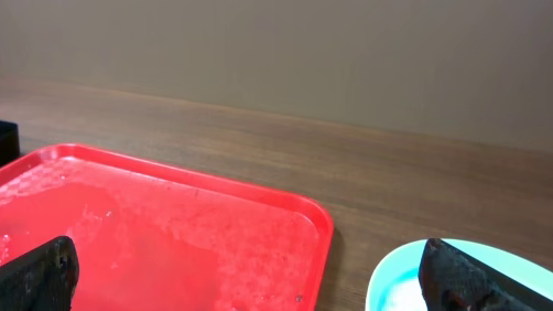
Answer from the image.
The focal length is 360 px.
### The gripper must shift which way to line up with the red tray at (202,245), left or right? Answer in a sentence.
The lateral correction needed for the red tray at (202,245) is to the left.

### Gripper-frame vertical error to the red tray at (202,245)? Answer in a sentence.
The up/down offset of the red tray at (202,245) from the tool axis, in the end effector's frame, is 0.183 m down.

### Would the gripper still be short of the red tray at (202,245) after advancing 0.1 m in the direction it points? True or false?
true

